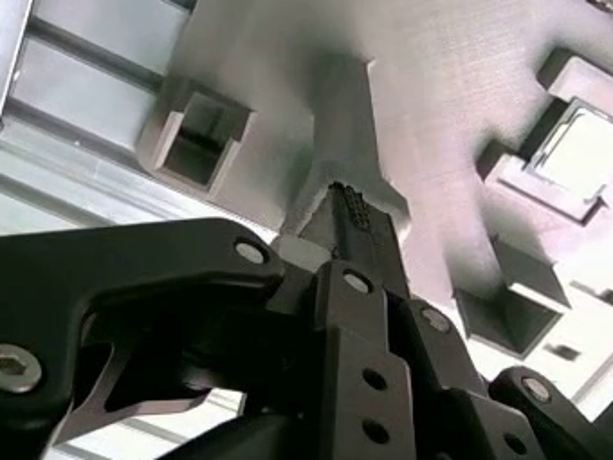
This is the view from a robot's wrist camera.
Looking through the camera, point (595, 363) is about 393 mm away.
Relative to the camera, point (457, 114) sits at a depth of 322 mm.
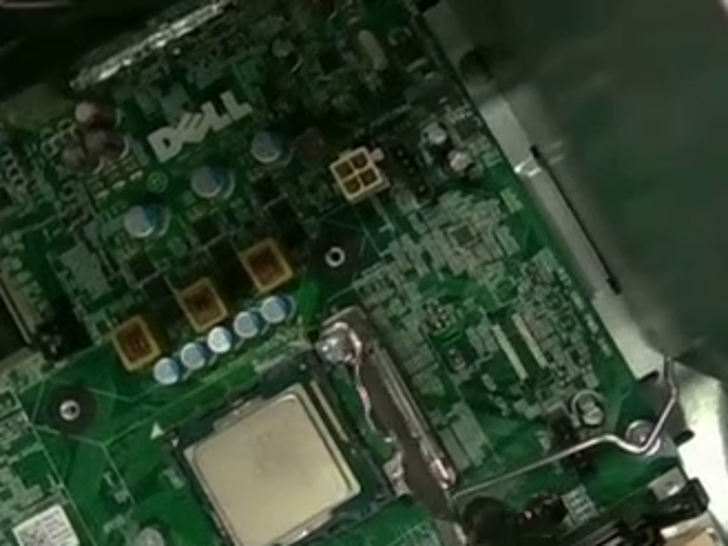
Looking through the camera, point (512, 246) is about 219 mm away.
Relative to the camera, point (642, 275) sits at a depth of 186 mm.
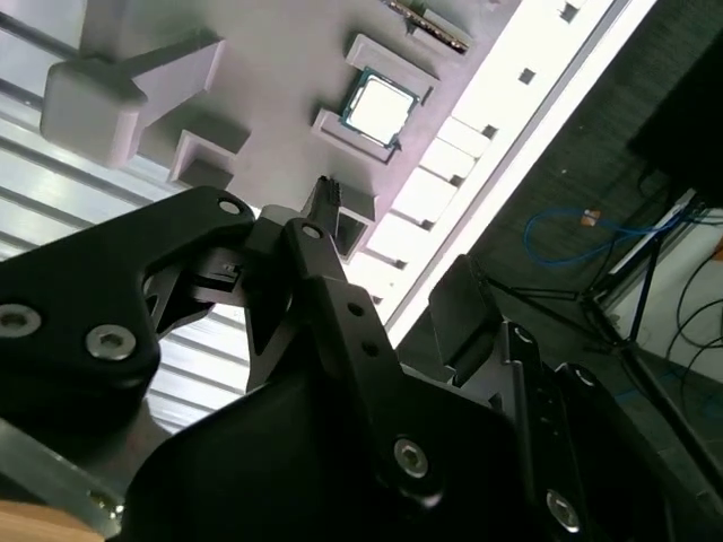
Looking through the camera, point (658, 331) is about 1337 mm away.
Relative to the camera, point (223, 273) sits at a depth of 107 mm.
